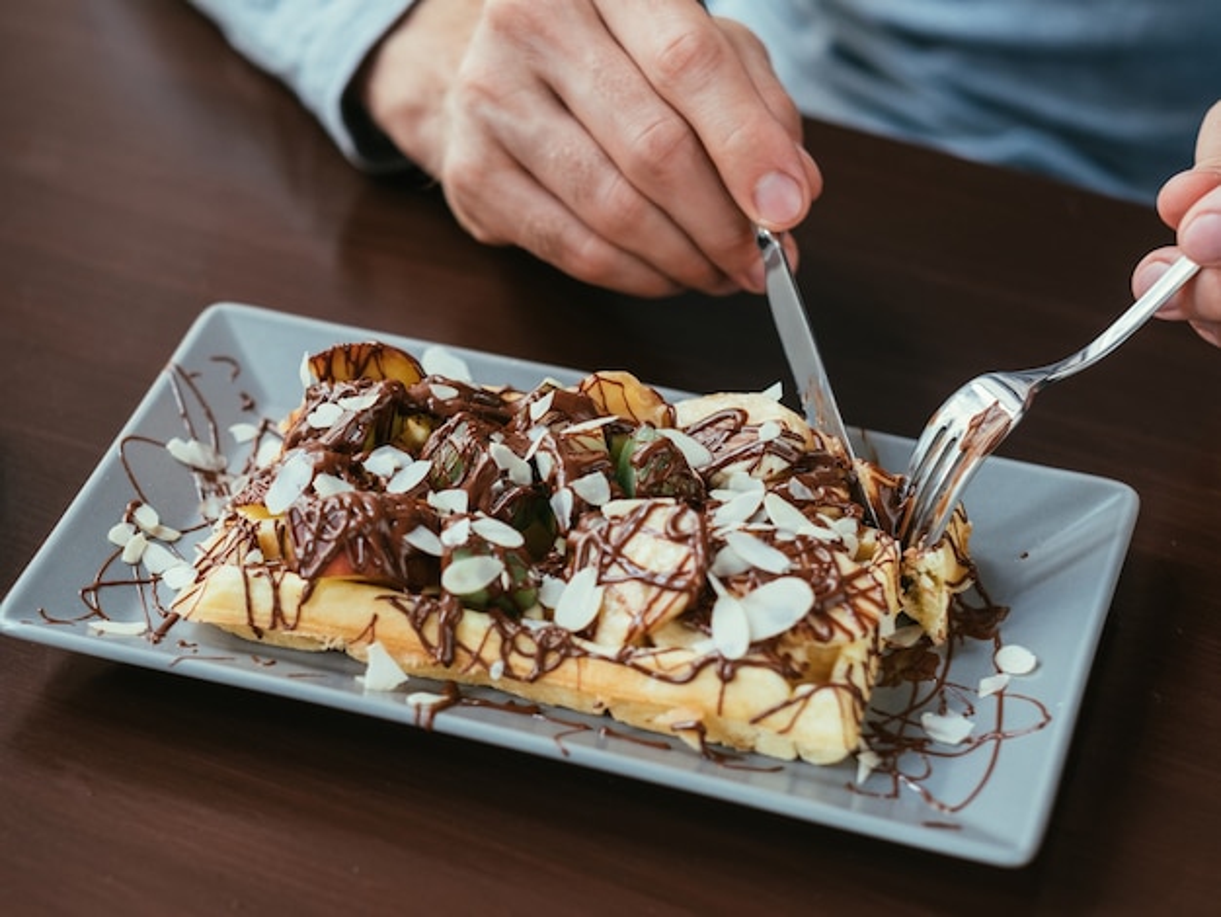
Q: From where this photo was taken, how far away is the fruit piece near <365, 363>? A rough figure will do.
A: 77 cm
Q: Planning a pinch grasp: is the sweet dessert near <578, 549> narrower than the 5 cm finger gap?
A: no
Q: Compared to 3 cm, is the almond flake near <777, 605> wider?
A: no
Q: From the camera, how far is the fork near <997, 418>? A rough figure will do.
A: 73 cm
